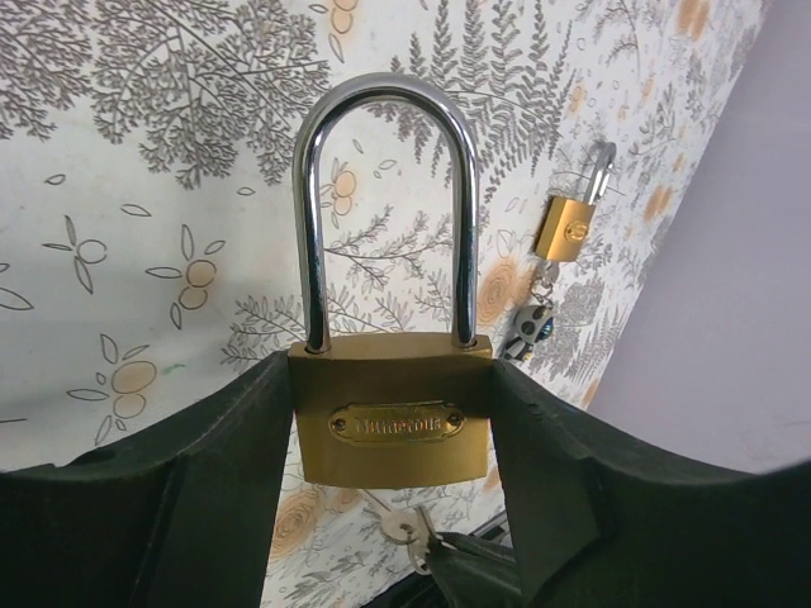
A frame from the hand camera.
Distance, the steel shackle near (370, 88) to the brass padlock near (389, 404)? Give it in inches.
3.2in
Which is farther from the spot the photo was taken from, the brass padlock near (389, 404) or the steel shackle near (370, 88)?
the brass padlock
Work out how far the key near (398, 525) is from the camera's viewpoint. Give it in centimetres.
22.2cm
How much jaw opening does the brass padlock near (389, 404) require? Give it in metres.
0.045m
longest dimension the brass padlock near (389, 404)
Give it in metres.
0.112m
